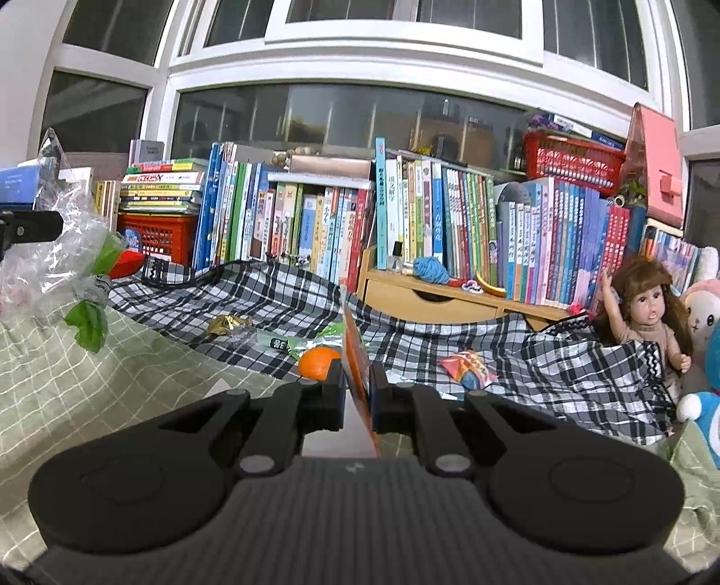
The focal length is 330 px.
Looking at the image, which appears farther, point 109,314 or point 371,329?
point 371,329

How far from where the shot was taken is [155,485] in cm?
4.3

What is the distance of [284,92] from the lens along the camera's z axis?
0.827 m

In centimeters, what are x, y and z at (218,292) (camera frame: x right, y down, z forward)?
(-25.9, 1.1, 59.5)

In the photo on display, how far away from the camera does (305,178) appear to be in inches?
23.24

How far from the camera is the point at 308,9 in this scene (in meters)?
0.641

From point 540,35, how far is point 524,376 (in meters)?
0.721

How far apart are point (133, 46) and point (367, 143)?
2.594 ft

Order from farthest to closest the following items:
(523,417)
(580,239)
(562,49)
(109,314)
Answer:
(562,49), (580,239), (109,314), (523,417)

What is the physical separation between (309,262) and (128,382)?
42.6cm

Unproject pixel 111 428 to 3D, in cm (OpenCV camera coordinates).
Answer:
(-22.2, 12.9, 22.4)

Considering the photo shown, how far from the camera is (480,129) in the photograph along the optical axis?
0.736 metres

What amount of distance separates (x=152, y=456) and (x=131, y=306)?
0.527 metres

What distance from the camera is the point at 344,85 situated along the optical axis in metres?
0.780

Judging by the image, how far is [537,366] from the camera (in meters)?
0.486

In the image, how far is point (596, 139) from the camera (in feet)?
1.549

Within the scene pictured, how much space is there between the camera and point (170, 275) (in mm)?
591

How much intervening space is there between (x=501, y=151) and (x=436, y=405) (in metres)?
0.826

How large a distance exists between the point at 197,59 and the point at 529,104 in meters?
0.901

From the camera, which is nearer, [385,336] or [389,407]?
[389,407]

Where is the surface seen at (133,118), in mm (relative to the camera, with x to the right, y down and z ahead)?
(-674, -509, 751)

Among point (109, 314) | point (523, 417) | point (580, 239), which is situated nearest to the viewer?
point (523, 417)
